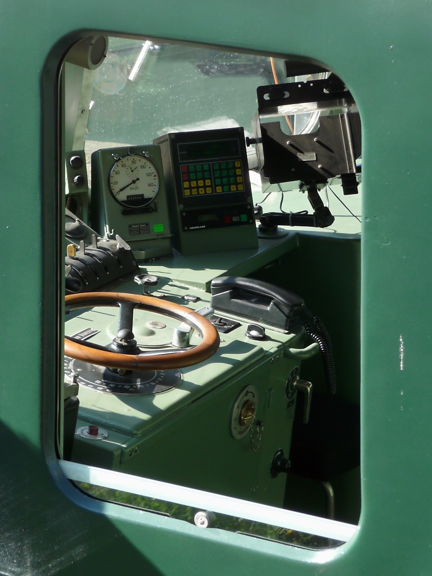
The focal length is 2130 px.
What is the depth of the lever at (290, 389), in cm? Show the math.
Edge pixels: (295, 367), (306, 424)
Physical span ≈ 13.1 cm
Span in the image = √((306 − 295)² + (424 − 367)²) = 58 px
Distance = focal length × physical span / span in the image = 2130 × 13.1 / 58 = 481.1 cm
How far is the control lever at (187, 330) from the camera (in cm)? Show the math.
Edge pixels: (207, 307), (176, 347)
Physical span ≈ 11.3 cm
Span in the image = √((207 − 176)² + (347 − 307)²) = 51 px
Distance = focal length × physical span / span in the image = 2130 × 11.3 / 51 = 471.9 cm
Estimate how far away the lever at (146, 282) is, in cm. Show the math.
Edge pixels: (133, 279), (159, 280)
Physical span ≈ 5.9 cm
Span in the image = √((159 − 133)² + (280 − 279)²) = 26 px
Distance = focal length × physical span / span in the image = 2130 × 5.9 / 26 = 483.3 cm
